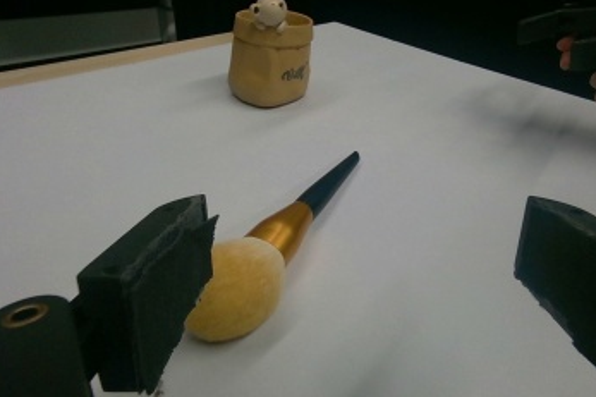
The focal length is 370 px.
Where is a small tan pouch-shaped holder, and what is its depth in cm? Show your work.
Pixel: (268, 57)
Opposite edges: (266, 107), (272, 28)
Size in the image = sqrt((272 - 266)^2 + (107 - 28)^2) = 79 px
Physical size ≈ 7.2 cm
Distance from the camera = focal length * physical size / size in the image = 370 * 7.2 / 79 = 33.7 cm
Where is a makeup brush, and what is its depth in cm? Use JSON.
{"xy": [236, 305], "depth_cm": 16.2}
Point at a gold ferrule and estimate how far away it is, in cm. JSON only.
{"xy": [282, 229], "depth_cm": 20.7}
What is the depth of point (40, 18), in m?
1.386
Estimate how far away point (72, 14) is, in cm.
145.8
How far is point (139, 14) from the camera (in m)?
1.647
